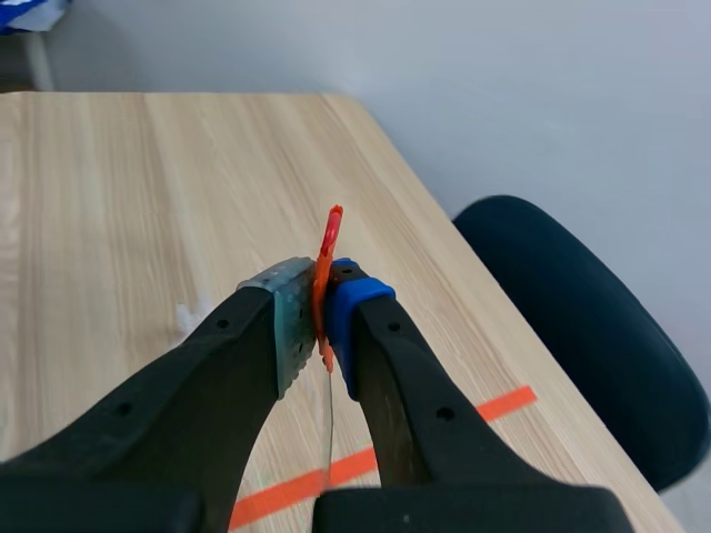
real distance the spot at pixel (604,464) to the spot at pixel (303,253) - 42 centimeters
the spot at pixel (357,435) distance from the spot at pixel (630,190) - 80 centimeters
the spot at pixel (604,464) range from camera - 46 centimeters
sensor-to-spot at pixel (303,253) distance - 57 centimeters
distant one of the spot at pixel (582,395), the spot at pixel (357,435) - the spot at pixel (582,395)
